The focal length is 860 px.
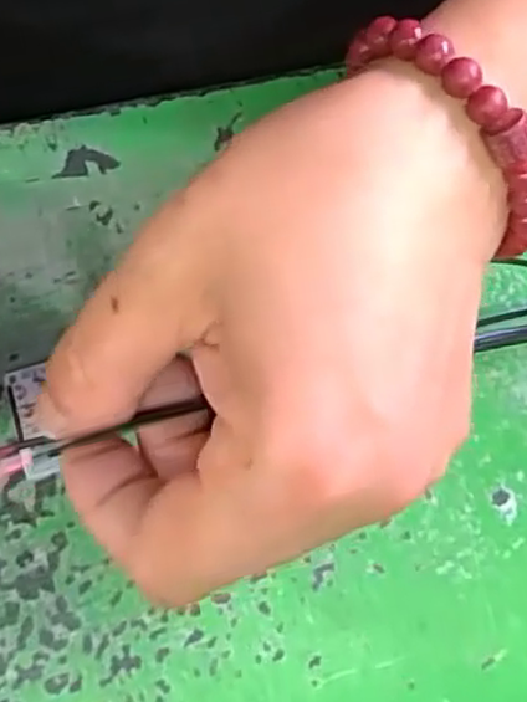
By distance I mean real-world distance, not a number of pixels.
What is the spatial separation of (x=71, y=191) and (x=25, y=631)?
0.425 ft

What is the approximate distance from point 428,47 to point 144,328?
8.0 centimetres

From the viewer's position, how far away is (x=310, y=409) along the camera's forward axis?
6.11 inches

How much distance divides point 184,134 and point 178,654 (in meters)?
0.15

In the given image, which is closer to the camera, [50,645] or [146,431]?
[146,431]

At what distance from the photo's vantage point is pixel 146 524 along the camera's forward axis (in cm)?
17.3

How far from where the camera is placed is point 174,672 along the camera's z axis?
0.867 ft

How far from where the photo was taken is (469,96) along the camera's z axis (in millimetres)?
164

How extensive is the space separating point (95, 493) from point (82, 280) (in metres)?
0.10

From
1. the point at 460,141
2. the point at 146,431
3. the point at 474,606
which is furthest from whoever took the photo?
the point at 474,606

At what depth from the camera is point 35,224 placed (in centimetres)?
27.2

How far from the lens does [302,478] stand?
0.16m

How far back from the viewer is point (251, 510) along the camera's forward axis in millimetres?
159

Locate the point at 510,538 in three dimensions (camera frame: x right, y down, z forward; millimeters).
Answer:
(72, 53, 259)

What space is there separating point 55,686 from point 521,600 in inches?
5.31

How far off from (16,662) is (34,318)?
0.10 meters

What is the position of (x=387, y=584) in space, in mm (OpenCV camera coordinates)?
(36, 66, 261)

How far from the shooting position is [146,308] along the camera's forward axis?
17.5cm

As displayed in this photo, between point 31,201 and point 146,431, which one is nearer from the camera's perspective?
point 146,431

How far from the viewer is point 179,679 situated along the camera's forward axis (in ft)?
0.87

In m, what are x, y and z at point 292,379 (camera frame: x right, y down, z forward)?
(0.005, 0.004, 0.155)

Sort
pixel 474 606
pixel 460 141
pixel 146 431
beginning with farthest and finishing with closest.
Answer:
1. pixel 474 606
2. pixel 146 431
3. pixel 460 141
